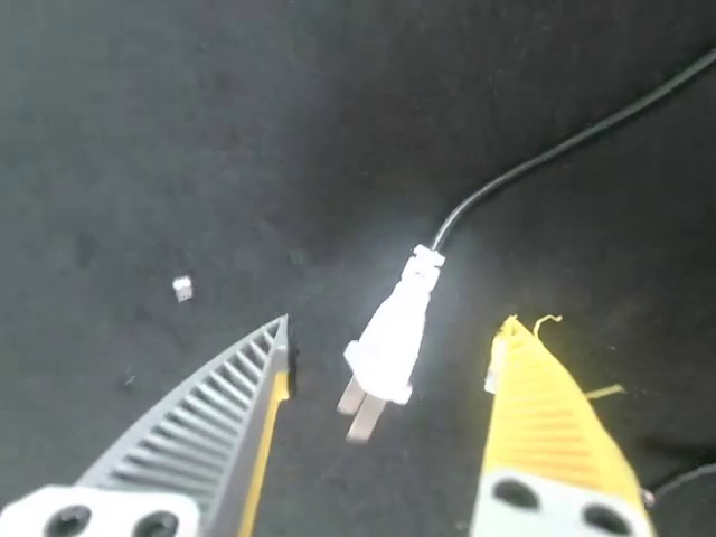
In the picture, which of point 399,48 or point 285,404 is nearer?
point 399,48

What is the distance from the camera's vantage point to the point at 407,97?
12.3 cm

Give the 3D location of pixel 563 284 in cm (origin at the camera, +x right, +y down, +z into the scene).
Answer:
(5.7, 0.6, 13.3)

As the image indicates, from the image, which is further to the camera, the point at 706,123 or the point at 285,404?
the point at 285,404

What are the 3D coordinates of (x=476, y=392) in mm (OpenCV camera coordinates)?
(37, 37, 144)

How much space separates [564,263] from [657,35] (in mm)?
56

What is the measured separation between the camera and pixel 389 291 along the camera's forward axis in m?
0.14

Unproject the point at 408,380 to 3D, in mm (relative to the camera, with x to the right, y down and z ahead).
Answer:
(18, 34, 146)

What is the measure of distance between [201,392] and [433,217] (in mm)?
70

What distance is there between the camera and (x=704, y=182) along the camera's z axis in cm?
12.3

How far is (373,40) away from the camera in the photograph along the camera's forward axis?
0.12m

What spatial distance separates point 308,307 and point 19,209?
0.08 meters

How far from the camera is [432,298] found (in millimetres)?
137

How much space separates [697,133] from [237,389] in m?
0.12

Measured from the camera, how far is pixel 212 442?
0.09 m

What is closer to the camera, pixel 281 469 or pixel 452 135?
pixel 452 135

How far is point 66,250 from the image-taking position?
143mm

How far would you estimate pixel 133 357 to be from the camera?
15.1 centimetres

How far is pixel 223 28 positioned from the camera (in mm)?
122

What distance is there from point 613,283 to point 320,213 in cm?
7.8

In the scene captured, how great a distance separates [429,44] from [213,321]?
9.3 cm
